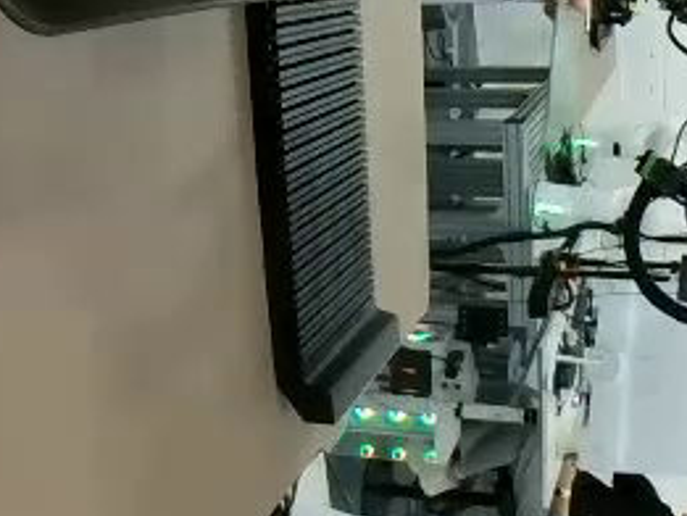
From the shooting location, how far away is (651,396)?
271.8 cm

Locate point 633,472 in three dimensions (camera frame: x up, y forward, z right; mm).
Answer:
(-662, 2794, 886)

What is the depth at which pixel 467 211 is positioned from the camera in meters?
2.72

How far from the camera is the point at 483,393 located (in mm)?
2962

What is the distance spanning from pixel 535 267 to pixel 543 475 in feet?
2.24

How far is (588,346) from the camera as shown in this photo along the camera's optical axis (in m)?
2.84

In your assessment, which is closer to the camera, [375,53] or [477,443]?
[375,53]

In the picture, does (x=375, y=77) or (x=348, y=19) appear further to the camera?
(x=375, y=77)

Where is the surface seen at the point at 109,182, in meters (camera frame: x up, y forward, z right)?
(0.043, 0.537, -0.135)

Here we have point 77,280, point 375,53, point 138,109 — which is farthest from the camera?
point 375,53

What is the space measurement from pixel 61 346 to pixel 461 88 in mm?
2729

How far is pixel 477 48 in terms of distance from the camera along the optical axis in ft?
13.55

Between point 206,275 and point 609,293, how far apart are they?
2.31 m

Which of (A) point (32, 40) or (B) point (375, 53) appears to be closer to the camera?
(A) point (32, 40)

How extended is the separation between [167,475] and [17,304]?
19.4cm

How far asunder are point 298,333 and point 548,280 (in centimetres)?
205.4

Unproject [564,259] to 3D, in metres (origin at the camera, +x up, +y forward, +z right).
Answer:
(-0.003, 2.770, 0.652)

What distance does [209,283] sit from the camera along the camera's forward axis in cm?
65.5

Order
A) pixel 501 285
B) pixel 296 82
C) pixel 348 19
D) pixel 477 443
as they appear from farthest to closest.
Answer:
pixel 477 443 > pixel 501 285 > pixel 348 19 > pixel 296 82

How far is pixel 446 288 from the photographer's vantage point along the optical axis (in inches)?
111.92

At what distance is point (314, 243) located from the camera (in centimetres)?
77.4

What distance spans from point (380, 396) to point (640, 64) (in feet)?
6.77

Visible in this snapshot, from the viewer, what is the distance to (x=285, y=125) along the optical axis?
708mm
